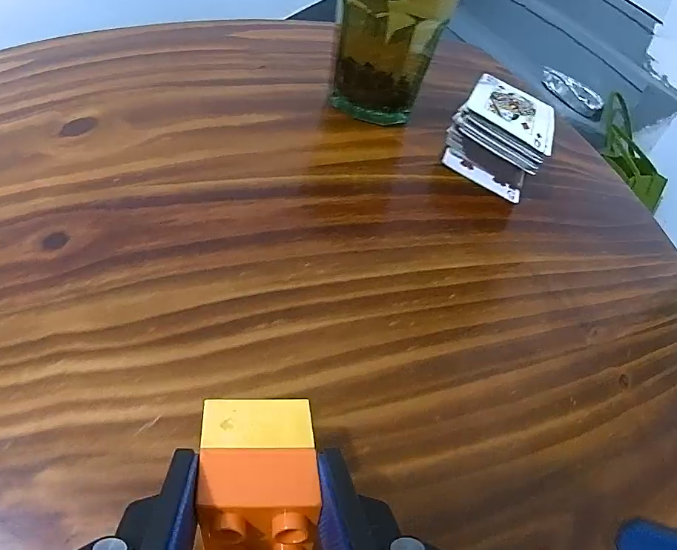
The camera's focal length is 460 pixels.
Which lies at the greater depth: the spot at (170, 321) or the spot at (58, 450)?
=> The spot at (170, 321).
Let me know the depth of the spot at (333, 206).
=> 0.247 m.
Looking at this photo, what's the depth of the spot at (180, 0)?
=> 1.333 m.
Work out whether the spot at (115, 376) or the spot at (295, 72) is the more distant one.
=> The spot at (295, 72).
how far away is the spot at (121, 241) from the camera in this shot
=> 0.201 m.
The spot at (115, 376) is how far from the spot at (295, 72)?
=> 0.297 m.
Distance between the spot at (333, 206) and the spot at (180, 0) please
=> 1.531 m.
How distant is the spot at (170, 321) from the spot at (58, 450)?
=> 0.070 m.
